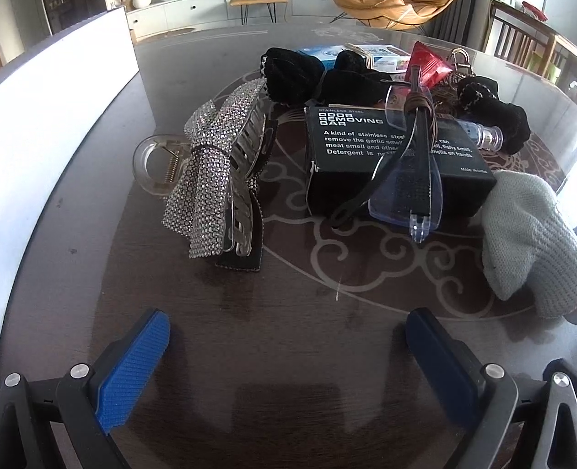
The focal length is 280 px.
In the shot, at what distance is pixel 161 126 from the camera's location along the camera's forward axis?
21.3 centimetres

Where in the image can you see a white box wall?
(41, 132)

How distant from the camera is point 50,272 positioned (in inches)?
5.29

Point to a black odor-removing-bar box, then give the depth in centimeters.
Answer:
[342, 170], 12.5 centimeters

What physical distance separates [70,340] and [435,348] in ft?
0.573

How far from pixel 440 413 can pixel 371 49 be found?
1.090 feet

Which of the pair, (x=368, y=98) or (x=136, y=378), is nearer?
(x=136, y=378)

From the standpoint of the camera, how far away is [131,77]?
28.5cm

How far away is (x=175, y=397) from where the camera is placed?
10.2cm

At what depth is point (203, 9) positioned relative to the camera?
1.851m

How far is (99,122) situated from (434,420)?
0.359 metres

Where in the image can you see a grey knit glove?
(530, 237)

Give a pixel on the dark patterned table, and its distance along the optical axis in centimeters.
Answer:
(293,347), 11.6 centimeters

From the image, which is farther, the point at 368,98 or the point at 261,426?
the point at 368,98

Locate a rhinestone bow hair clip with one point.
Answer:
[213,168]

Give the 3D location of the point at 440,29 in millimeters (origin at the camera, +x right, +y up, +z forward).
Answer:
(1465, 1952, 1853)

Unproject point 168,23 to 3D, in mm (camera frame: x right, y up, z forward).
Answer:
(-1134, 2005, 1932)

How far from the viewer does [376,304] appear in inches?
4.96

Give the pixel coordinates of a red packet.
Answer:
(428,64)

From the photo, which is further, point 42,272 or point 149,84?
point 149,84

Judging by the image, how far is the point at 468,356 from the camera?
71mm

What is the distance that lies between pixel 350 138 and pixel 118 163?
6.86 inches

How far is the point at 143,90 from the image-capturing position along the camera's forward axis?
0.858 feet
